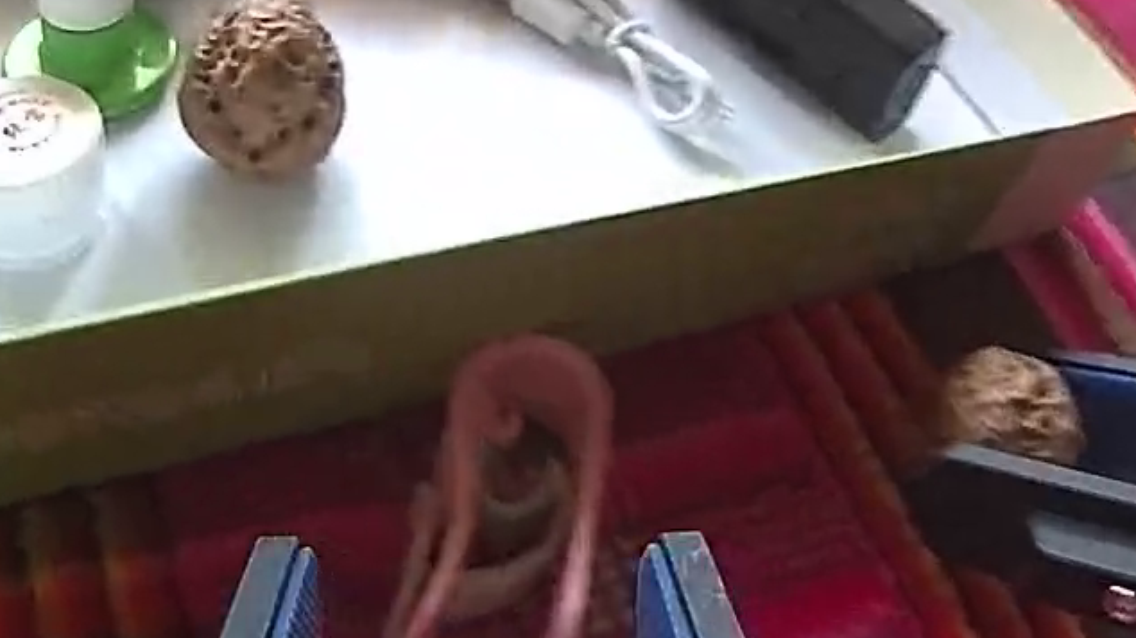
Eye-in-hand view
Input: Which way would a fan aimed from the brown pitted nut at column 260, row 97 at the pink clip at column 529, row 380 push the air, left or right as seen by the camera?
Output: Right.
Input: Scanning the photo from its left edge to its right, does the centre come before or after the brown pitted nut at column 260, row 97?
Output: After.
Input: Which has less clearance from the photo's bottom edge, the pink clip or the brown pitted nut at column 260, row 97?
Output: The pink clip.
